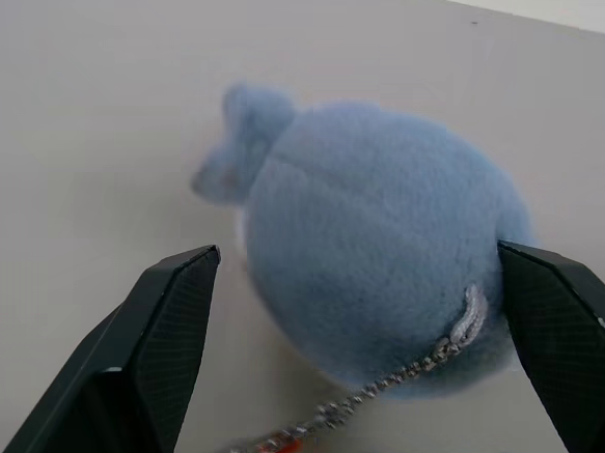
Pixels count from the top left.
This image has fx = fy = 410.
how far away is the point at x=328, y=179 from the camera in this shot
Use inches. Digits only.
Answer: 3.6
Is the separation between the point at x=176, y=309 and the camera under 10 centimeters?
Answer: yes
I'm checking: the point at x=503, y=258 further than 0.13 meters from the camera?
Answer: no
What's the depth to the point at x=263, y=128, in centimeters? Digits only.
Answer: 10.7
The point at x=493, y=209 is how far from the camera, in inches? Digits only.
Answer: 3.7
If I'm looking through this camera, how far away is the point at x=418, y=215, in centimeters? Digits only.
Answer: 8.8
